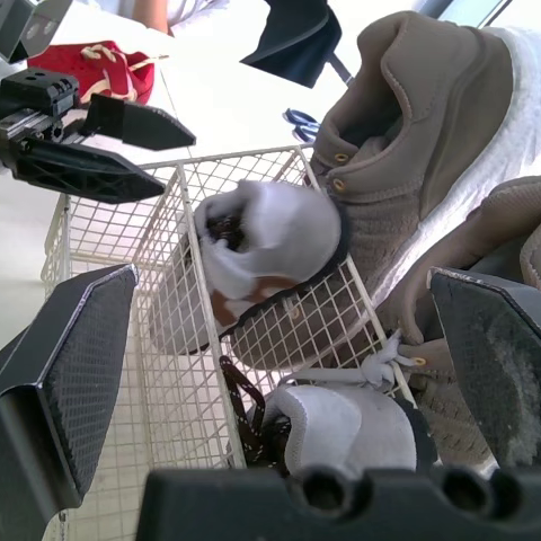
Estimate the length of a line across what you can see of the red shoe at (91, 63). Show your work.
Real size ≈ 5.3 cm
Edge pixels: (91, 94), (92, 44)
Size in the image = √((92 - 91)² + (94 - 44)²) = 50 px
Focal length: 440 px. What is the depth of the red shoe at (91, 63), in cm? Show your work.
Distance = focal length · real size / size in the image = 440 · 5.3 / 50 = 46.6 cm
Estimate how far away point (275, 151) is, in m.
0.29
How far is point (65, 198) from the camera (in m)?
0.28
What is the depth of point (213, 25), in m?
0.96
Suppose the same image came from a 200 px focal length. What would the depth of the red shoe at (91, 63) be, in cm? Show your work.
Distance = focal length · real size / size in the image = 200 · 5.3 / 50 = 21.2 cm
